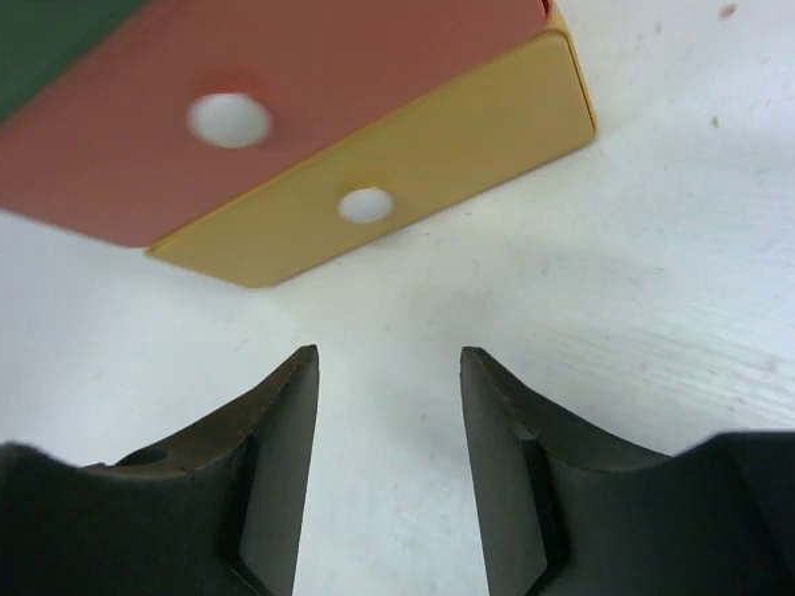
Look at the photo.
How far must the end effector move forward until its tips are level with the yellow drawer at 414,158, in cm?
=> 8.5 cm
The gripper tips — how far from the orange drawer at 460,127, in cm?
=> 9.1 cm
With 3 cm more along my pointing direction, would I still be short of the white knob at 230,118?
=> yep
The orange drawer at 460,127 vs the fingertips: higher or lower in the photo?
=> higher
